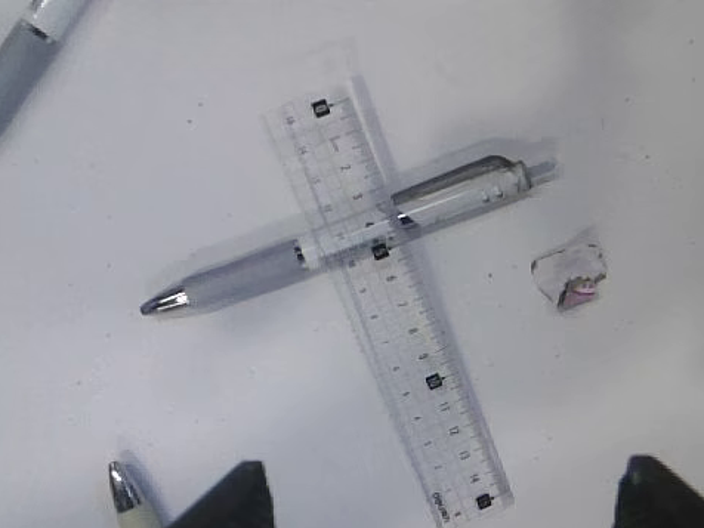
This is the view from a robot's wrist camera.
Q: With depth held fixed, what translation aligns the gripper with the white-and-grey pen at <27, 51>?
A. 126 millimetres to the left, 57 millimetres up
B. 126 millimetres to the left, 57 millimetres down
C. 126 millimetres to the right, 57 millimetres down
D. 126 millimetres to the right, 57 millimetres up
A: A
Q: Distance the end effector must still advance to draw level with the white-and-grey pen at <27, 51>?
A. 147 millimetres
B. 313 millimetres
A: A
